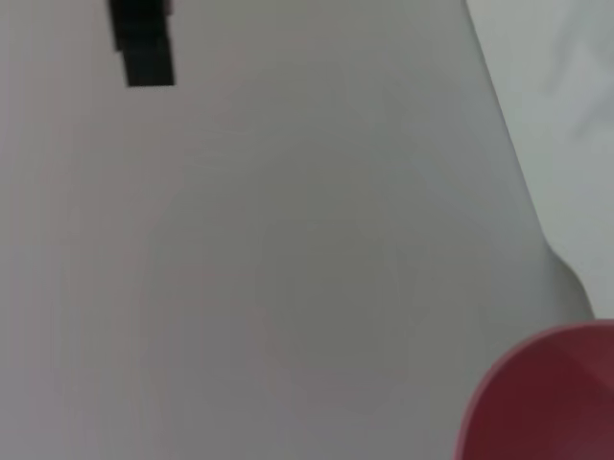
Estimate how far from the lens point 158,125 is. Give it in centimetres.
46.9 cm.
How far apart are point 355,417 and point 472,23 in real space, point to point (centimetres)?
41.1 cm.
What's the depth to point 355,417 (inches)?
15.9 in.
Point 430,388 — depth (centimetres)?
42.1 cm.
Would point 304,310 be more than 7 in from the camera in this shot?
Yes.
